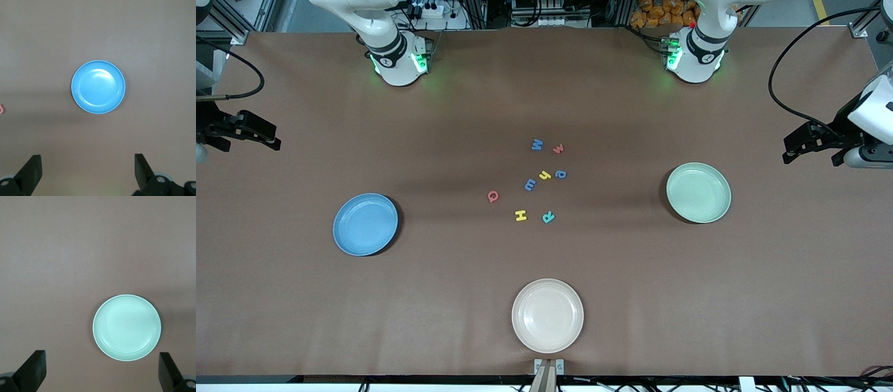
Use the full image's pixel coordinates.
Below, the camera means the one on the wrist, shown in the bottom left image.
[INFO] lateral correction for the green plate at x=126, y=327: Right
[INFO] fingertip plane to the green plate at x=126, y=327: 0.41 metres
